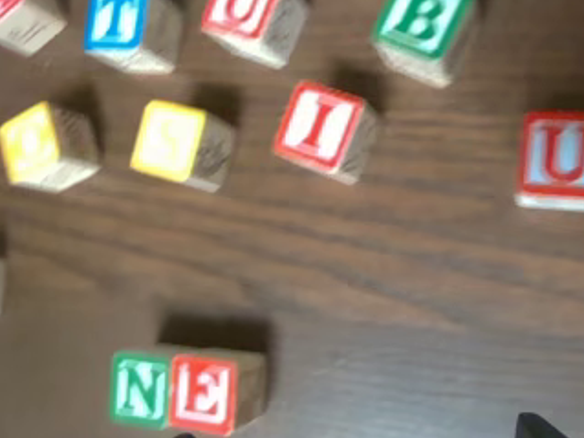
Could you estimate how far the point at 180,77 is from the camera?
30.3 centimetres

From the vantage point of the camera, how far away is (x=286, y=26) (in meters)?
0.27

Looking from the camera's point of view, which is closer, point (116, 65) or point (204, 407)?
point (204, 407)

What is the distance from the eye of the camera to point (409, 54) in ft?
0.76

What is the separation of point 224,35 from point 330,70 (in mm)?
49

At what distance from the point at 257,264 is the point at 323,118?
0.08 metres

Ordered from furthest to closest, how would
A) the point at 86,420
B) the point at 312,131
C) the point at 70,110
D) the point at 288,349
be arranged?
1. the point at 70,110
2. the point at 86,420
3. the point at 288,349
4. the point at 312,131

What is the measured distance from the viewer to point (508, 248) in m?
0.23

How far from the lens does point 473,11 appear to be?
23.2cm

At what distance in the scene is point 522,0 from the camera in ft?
0.80

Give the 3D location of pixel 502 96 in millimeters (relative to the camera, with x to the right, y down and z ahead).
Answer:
(87, -50, 242)

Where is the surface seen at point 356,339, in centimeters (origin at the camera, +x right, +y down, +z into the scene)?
(2.8, 5.3, 25.4)

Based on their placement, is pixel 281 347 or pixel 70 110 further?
pixel 70 110

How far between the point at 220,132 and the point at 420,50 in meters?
0.10

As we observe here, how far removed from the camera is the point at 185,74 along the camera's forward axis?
0.989 ft

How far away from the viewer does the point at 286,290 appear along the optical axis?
26.9 cm

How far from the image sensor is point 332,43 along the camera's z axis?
0.27 metres

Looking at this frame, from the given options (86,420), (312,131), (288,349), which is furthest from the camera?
(86,420)

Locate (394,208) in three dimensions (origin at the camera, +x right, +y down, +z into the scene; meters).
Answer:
(0.045, -0.004, 0.254)

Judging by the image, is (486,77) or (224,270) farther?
(224,270)

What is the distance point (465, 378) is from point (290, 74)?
156mm

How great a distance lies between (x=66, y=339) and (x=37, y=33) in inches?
6.33

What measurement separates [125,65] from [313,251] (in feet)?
0.43
